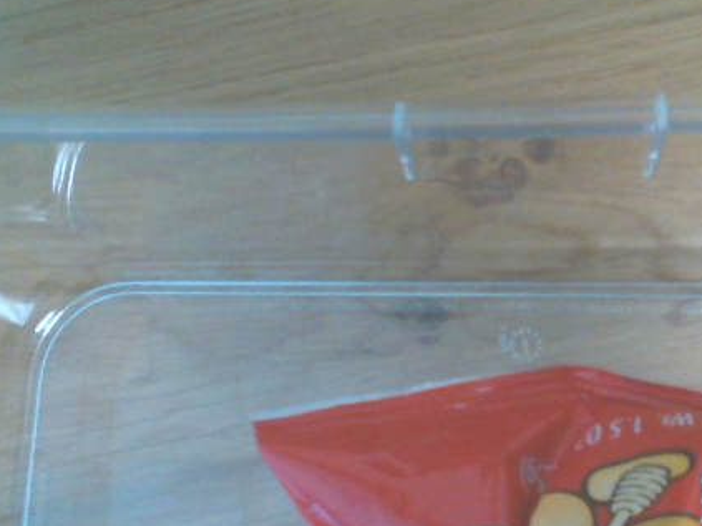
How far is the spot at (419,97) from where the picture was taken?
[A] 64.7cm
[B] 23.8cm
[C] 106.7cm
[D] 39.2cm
B
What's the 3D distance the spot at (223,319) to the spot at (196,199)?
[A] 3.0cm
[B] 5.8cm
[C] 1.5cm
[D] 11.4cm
A
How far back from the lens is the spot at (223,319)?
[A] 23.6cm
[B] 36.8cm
A
